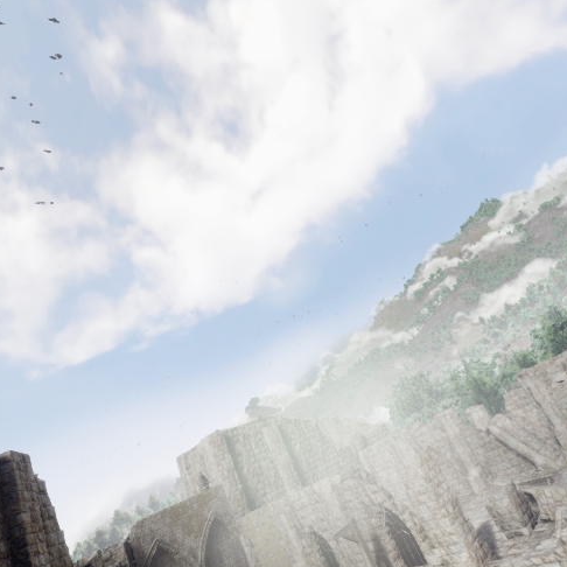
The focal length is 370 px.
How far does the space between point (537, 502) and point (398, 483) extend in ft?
51.5

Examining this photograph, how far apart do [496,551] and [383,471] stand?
16908mm

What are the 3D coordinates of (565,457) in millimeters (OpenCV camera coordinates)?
(18579, 11654, 23152)

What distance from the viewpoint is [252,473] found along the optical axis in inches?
1063

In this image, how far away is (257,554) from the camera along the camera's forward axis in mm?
22728

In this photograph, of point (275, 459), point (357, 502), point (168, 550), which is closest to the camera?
point (357, 502)

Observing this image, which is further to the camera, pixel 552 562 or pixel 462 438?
pixel 462 438

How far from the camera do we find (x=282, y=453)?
95.3 ft

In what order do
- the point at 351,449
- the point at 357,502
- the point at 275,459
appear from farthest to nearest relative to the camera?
the point at 351,449, the point at 275,459, the point at 357,502

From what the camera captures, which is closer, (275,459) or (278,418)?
(275,459)

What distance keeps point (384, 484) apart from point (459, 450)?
28.5ft

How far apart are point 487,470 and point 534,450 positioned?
3.94 m

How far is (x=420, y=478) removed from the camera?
1473cm

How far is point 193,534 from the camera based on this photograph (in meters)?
21.8

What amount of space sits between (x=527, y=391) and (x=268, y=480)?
21524mm

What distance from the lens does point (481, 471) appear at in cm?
2606

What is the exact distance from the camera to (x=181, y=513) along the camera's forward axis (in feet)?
72.6

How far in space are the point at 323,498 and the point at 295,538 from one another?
13.2 feet

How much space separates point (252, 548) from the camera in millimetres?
23064

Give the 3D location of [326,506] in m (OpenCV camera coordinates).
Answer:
(2.23, 11.72, 18.29)

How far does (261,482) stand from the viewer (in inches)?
1061

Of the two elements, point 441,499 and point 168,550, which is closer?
point 441,499

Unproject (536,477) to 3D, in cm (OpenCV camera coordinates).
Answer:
(1661, 1291, 2300)
